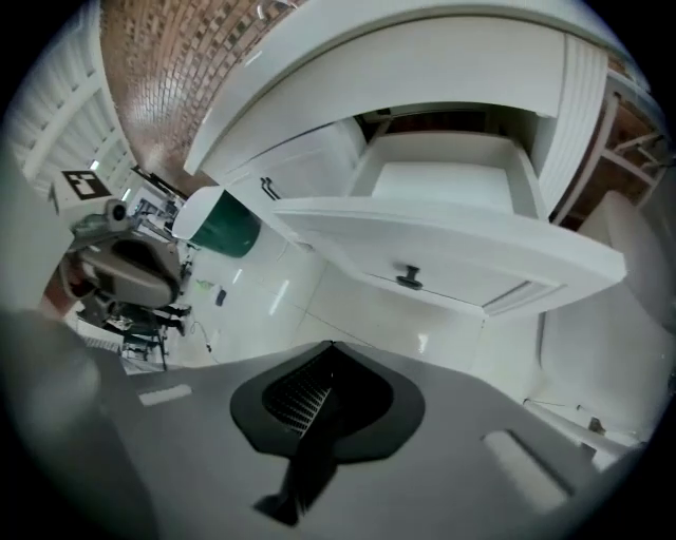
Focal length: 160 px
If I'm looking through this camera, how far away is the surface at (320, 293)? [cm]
88.6 centimeters

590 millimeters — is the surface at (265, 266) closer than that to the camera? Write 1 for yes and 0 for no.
0

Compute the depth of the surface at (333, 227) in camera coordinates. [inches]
6.1 inches

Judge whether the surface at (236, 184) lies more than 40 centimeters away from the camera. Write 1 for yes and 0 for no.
1

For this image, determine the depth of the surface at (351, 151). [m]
0.248 meters

